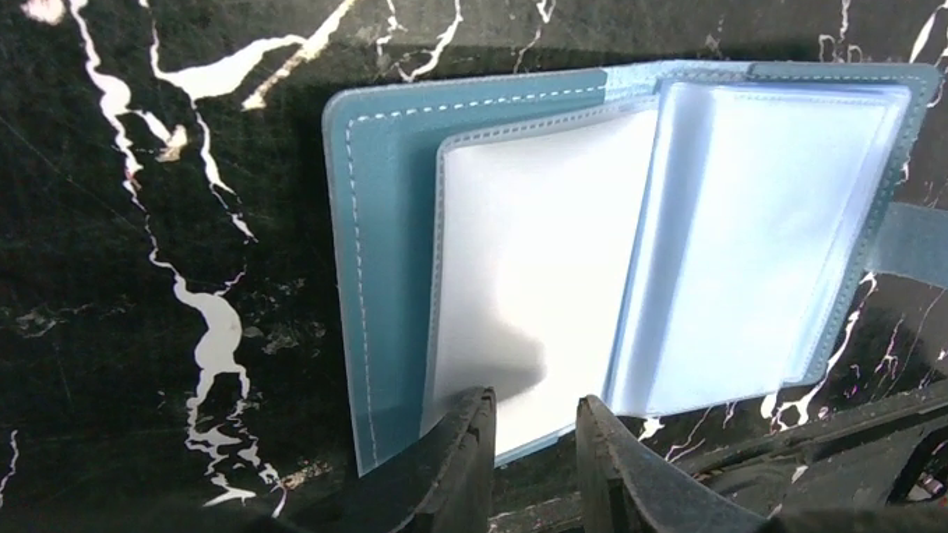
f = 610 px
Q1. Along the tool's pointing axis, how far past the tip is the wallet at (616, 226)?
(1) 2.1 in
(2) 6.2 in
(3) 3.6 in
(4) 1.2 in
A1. (4)

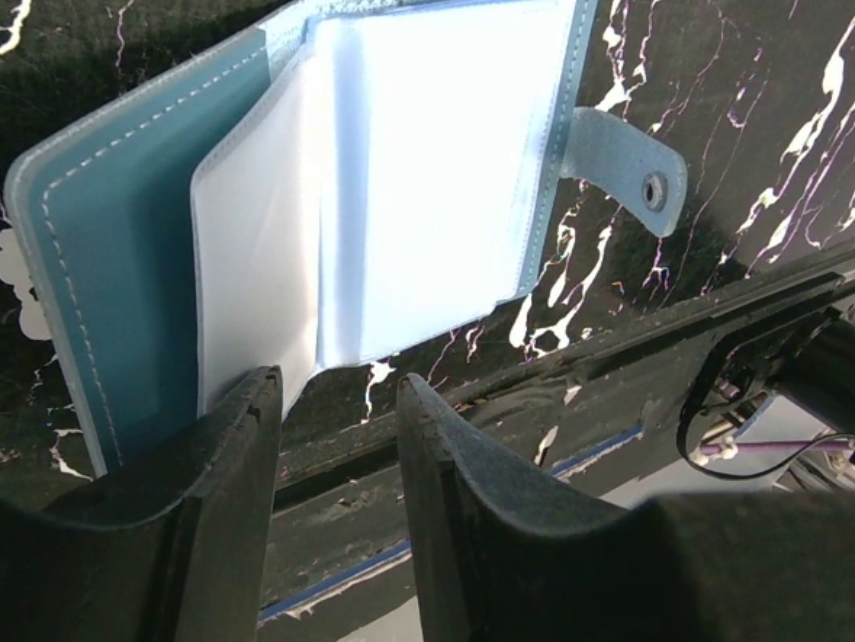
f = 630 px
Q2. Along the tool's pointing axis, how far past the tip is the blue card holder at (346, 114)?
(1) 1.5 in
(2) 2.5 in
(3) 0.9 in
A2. (1)

